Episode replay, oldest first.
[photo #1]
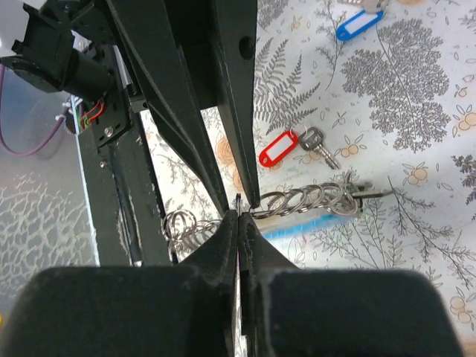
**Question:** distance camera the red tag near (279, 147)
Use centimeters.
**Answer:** roughly 31.0 centimeters

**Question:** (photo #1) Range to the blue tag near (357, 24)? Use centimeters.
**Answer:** roughly 29.4 centimeters

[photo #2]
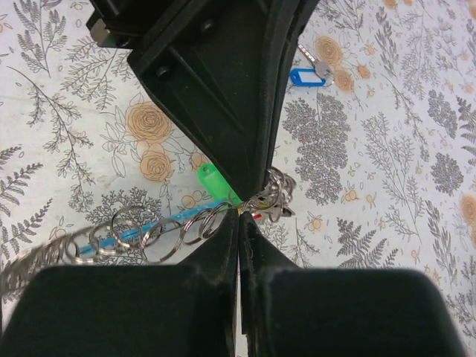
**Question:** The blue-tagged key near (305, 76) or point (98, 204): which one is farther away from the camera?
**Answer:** the blue-tagged key near (305, 76)

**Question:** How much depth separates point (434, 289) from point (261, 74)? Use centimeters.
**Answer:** roughly 8.2 centimeters

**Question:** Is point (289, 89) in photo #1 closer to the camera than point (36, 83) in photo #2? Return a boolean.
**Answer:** false

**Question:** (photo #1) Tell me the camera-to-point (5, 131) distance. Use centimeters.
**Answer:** roughly 59.0 centimeters

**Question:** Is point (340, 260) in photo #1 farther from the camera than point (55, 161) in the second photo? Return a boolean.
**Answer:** true

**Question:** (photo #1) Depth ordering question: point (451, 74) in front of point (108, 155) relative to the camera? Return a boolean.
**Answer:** true

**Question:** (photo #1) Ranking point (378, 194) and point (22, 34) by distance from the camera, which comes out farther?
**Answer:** point (22, 34)

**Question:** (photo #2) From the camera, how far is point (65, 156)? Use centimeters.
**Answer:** roughly 23.0 centimeters

